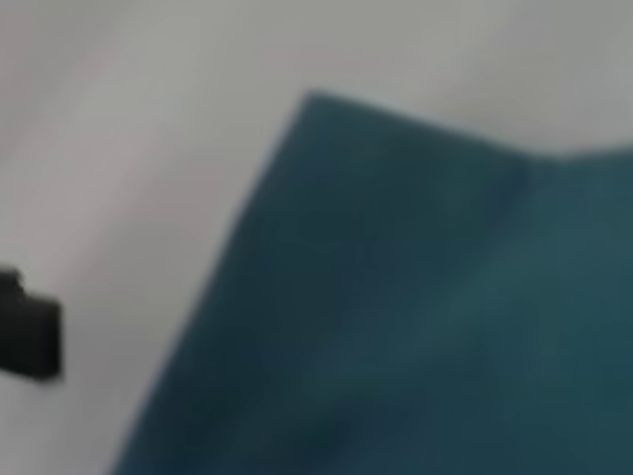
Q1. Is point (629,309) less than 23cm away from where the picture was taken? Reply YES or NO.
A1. NO.

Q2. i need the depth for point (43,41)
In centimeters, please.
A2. 72.4cm.

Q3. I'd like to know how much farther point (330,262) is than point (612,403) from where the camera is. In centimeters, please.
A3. 10.3cm.

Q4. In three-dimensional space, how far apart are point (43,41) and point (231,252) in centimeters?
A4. 30.2cm.

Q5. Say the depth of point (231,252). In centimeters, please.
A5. 46.4cm.

